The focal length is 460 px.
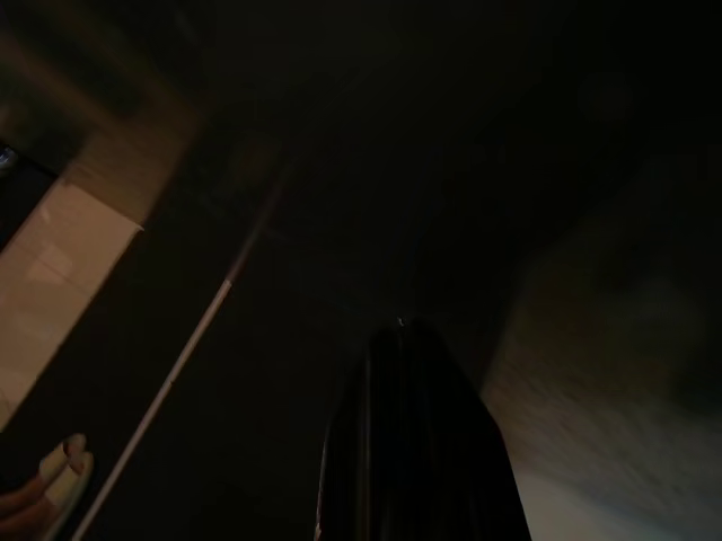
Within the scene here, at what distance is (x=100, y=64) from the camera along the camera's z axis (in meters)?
0.103

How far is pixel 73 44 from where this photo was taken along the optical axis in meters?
0.101

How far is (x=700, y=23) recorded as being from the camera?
2.13 inches

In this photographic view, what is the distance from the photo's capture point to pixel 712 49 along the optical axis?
55 mm
